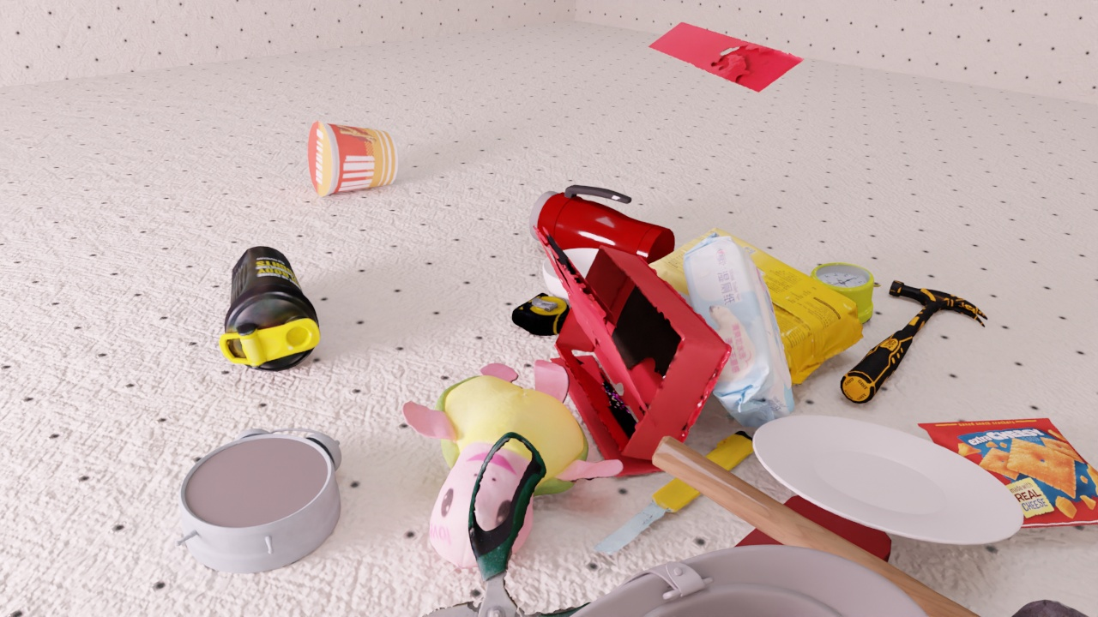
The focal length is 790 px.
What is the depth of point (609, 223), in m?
1.058
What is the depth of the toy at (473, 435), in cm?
67.6
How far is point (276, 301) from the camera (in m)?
0.845
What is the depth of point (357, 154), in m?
1.293
